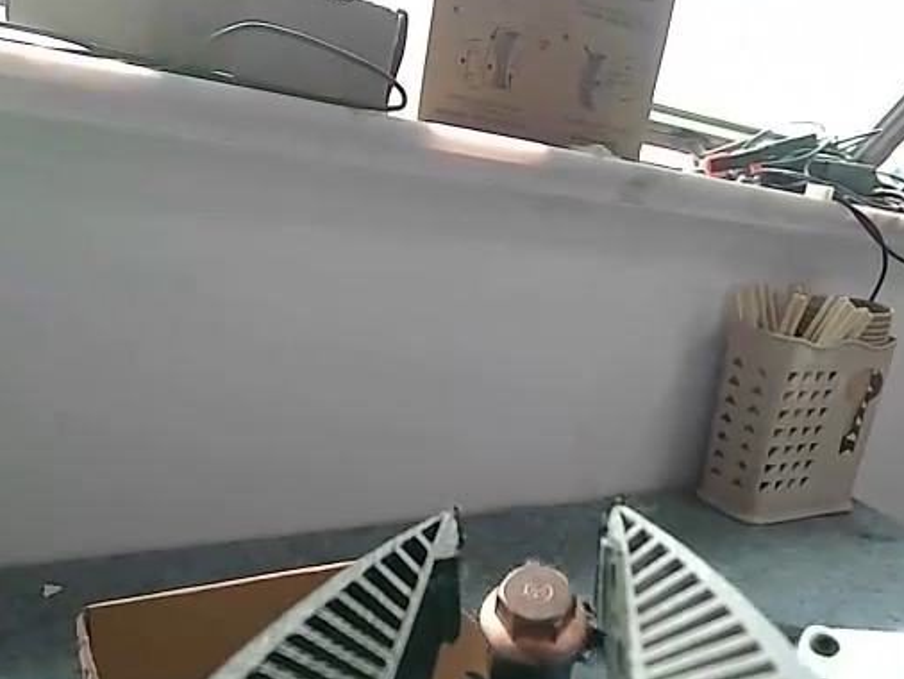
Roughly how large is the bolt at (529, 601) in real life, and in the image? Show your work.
Actual size ≈ 1.5 cm
Edges: (495, 601), (574, 601)
Size in pixels = 574 − 495 = 79 px
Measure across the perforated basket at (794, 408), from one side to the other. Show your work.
Actual size ≈ 13.7 cm
Edges: (714, 412), (865, 439)
Size in pixels = √((865 − 714)² + (439 − 412)²) = 153 px
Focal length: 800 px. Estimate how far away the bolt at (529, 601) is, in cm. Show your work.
Distance = focal length × actual size / size in pixels = 800 × 1.5 / 79 = 15.2 cm
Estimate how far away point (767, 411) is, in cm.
63.4
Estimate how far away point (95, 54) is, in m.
0.38
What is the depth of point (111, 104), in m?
0.37
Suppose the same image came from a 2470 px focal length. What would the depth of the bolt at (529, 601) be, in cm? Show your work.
Distance = focal length × actual size / size in pixels = 2470 × 1.5 / 79 = 46.9 cm
